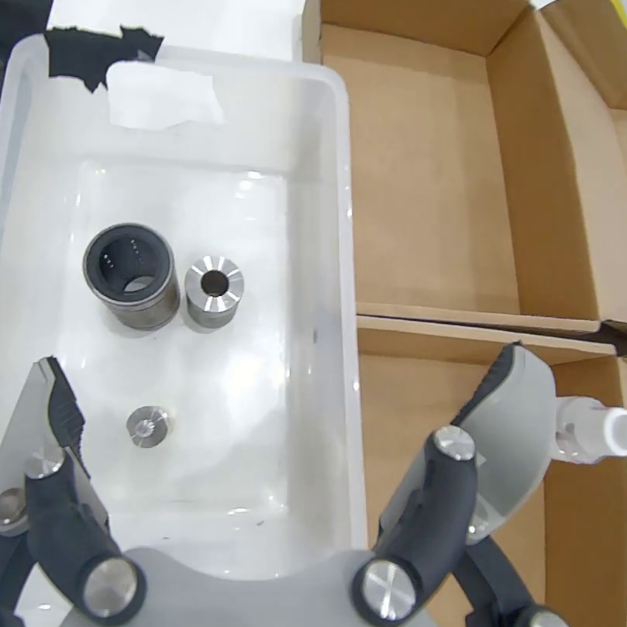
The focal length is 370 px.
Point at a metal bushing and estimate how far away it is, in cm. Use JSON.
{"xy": [129, 264], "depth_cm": 25.6}
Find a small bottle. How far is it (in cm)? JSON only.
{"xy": [590, 429], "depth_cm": 19.5}
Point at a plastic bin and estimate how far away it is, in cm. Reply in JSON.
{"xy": [253, 486], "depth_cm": 27.0}
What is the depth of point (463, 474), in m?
0.08
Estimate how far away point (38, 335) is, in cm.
26.4
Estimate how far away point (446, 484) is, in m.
0.08
